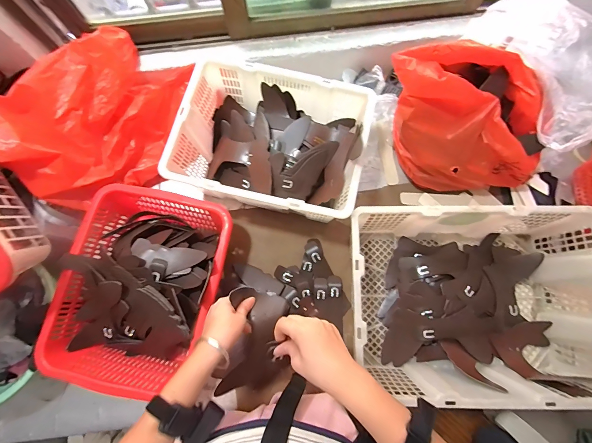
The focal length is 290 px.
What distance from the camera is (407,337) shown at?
2.070 ft

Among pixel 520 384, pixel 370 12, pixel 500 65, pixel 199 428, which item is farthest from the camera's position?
pixel 370 12

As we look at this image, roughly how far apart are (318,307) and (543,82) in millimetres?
696

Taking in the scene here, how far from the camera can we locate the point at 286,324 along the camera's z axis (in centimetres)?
40.7

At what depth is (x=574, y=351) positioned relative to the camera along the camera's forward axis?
0.627 meters

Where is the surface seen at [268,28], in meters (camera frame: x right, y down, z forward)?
(-0.065, -0.457, 0.683)

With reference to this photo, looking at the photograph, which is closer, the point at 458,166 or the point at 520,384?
the point at 520,384

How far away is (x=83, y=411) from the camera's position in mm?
638

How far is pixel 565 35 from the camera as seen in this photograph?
56.4cm

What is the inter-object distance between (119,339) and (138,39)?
0.694 meters

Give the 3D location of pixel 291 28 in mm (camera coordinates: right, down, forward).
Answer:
(-10, -464, 695)

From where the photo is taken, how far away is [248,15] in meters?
0.648

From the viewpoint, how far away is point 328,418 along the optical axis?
18.20 inches

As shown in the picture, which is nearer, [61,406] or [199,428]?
[199,428]

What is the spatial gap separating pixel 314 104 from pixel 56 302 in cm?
68.5

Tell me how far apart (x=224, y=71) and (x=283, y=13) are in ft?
0.644

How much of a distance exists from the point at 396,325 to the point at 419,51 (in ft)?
1.865

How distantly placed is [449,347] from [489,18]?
75.2cm

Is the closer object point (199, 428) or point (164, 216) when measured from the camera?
point (199, 428)

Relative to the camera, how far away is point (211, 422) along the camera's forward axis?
1.345ft

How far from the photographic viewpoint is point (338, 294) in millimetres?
671

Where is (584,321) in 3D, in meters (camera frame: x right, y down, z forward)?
(0.575, 0.200, 0.578)

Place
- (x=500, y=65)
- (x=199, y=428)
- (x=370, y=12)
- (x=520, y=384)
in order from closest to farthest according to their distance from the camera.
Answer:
(x=199, y=428) < (x=520, y=384) < (x=500, y=65) < (x=370, y=12)
